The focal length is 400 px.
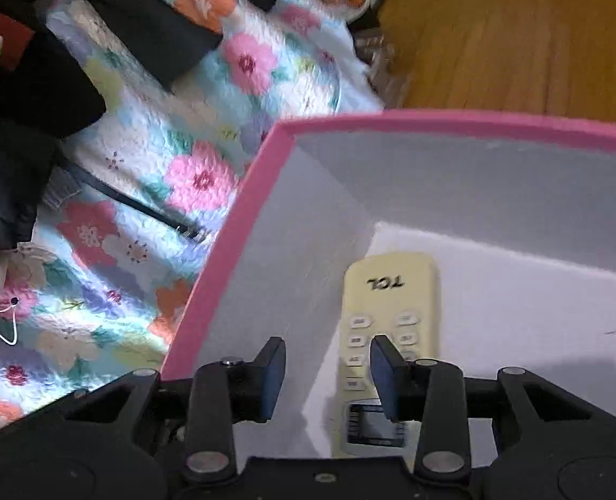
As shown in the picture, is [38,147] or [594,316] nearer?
[594,316]

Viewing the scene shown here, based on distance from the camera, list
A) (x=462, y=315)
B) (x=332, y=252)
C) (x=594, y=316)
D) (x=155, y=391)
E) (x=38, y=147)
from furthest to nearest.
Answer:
(x=38, y=147) > (x=332, y=252) > (x=462, y=315) > (x=594, y=316) > (x=155, y=391)

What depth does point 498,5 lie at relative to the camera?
4.034ft

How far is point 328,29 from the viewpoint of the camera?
0.99 metres

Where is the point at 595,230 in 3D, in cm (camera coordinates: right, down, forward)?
(12.2, -0.9, 13.8)

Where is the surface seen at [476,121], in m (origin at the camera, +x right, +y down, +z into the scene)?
(0.055, -0.042, 0.118)

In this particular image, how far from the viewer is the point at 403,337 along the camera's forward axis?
8.02 inches

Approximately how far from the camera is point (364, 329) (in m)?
0.22

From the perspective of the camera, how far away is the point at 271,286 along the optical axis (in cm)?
20.6

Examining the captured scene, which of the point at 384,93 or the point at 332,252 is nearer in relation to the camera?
the point at 332,252

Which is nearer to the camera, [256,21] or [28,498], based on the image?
[28,498]

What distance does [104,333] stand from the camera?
77.6 centimetres

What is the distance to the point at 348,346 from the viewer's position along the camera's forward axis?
0.22 metres

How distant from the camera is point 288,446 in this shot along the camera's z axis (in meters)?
0.23

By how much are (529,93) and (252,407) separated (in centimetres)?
127.8

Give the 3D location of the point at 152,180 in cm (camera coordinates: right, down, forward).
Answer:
(-31.2, -14.0, 75.1)

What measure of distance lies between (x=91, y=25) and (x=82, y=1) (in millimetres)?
70

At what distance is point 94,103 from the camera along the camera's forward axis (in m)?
0.56

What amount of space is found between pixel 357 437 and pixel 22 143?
54.0 cm

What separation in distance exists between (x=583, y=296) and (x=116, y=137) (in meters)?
0.75

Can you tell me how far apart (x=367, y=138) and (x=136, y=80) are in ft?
2.30

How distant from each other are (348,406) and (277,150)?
0.455 feet

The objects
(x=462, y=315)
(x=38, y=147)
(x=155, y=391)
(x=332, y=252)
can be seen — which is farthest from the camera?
(x=38, y=147)
